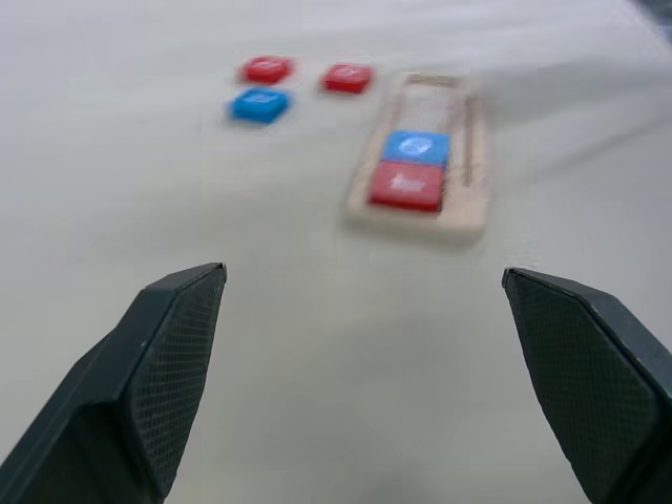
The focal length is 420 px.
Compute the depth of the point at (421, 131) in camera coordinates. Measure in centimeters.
Roughly 25.4 cm.
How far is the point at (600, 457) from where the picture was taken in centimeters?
Depth: 6.6 cm.
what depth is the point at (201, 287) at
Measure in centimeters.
Roughly 8.5 cm from the viewpoint.
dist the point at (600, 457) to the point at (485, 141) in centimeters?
About 23.0 cm apart.
